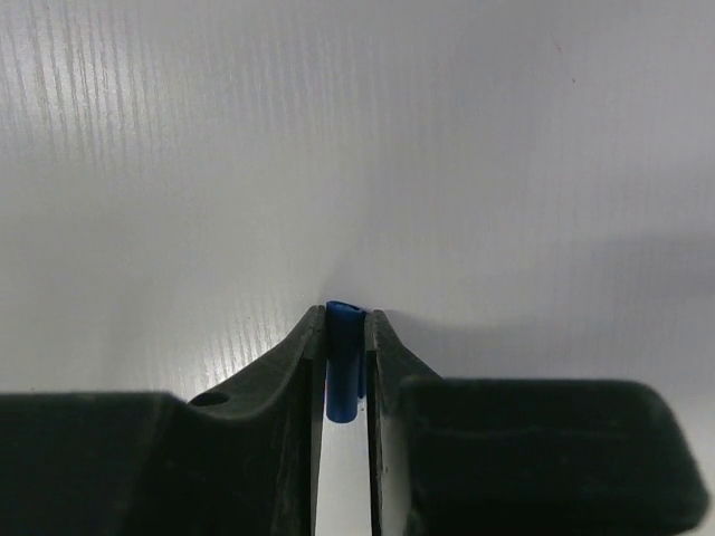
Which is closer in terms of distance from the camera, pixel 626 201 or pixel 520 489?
pixel 520 489

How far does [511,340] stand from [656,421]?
0.122 meters

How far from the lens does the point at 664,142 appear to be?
138 mm

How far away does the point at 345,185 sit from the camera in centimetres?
14.0

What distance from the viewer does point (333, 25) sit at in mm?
131

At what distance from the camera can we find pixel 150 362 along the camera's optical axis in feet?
0.496

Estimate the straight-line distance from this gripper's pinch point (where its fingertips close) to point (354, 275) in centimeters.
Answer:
1.4

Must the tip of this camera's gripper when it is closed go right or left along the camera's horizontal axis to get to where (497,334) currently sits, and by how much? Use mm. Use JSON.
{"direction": "right", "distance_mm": 48}

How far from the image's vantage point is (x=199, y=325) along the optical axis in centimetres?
14.9

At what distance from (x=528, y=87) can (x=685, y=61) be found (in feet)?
0.159

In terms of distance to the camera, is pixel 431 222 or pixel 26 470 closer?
pixel 26 470

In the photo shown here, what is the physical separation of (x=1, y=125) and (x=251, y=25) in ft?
0.277

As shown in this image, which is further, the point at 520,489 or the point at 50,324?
the point at 50,324

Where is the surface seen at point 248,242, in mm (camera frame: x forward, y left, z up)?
(143, 38, 7)

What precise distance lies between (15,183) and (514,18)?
164 millimetres

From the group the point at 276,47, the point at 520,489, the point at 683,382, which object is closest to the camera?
the point at 520,489

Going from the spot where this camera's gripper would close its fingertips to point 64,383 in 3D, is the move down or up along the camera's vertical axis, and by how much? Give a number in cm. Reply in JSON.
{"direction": "down", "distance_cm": 2.5}

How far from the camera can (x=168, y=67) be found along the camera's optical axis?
0.133 meters

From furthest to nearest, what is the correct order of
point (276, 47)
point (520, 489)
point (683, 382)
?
point (683, 382) > point (276, 47) > point (520, 489)

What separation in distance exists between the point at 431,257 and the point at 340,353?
0.144ft

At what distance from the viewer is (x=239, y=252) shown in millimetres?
144

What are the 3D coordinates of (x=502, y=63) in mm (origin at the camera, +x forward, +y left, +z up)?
(133, -42, 62)

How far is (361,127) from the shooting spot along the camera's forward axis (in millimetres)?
137

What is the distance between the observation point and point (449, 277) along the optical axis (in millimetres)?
146

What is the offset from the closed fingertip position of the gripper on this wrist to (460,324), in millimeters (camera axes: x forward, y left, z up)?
(0, -35, -3)

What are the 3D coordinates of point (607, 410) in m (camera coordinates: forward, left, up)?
(0.033, -0.018, -0.011)
